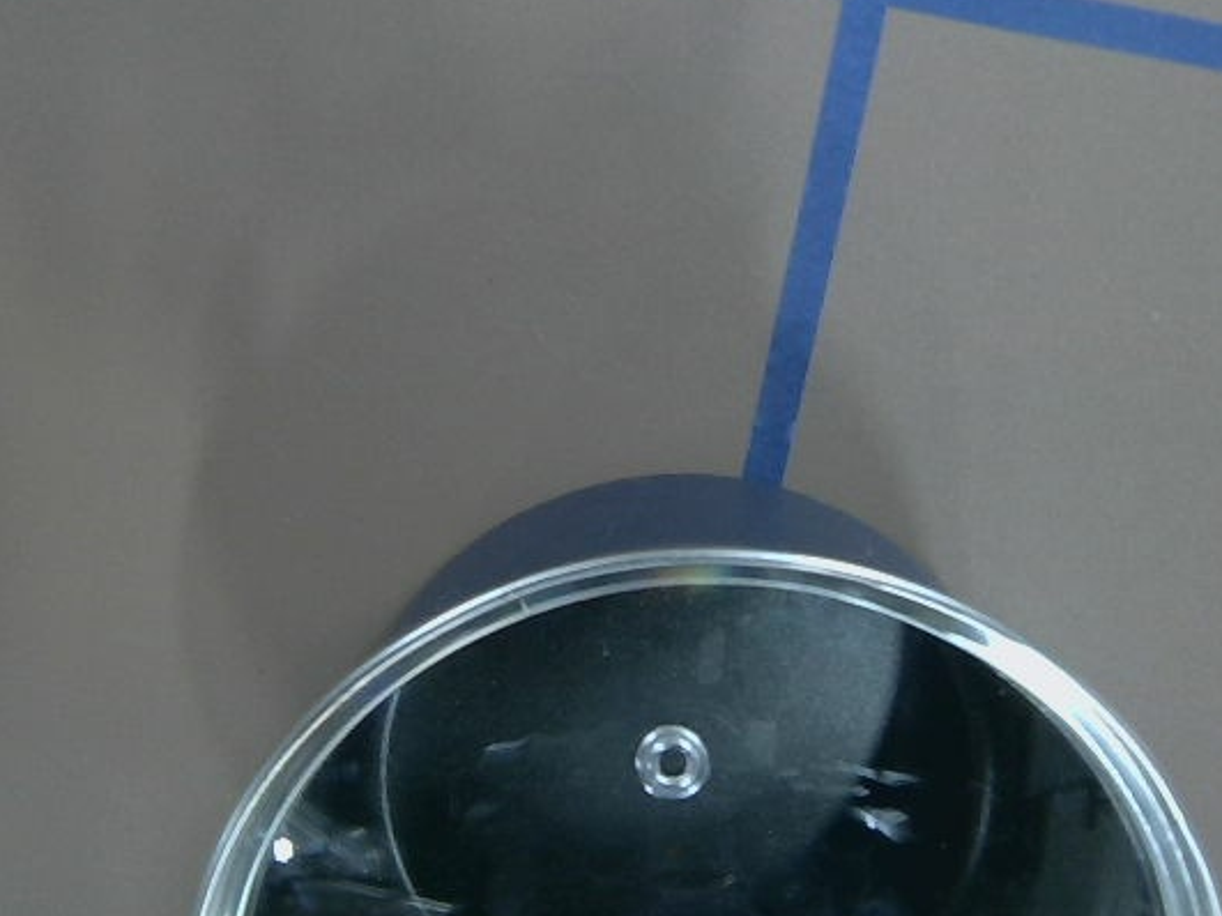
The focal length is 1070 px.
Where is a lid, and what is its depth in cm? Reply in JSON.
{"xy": [691, 779], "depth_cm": 24.9}
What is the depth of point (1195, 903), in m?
0.18
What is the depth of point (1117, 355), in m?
0.25
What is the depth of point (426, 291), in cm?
24.6
